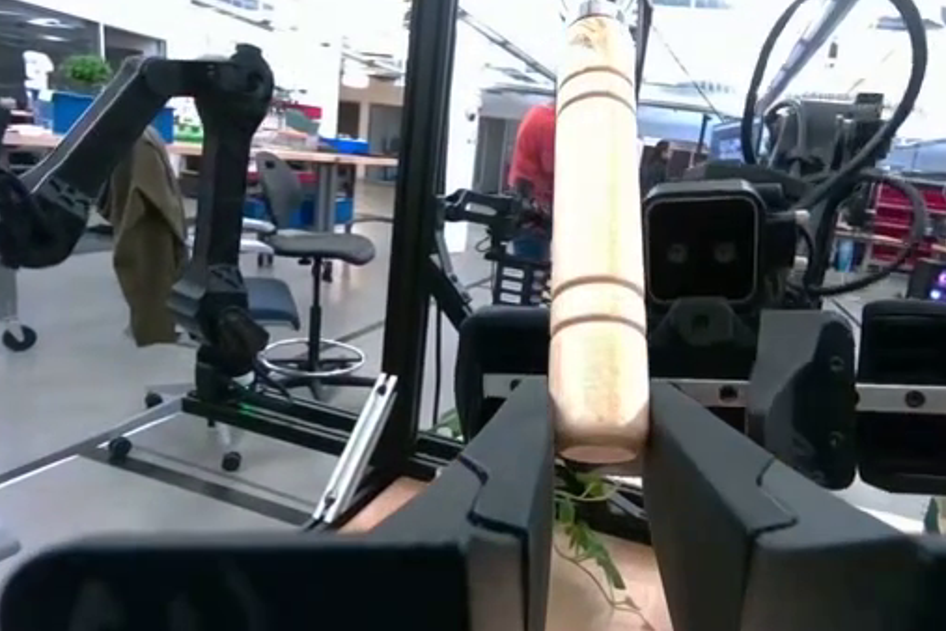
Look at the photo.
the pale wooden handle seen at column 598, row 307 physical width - 0.6in
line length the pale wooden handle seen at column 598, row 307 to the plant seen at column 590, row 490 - 17.9in
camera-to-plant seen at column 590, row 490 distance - 20.8in
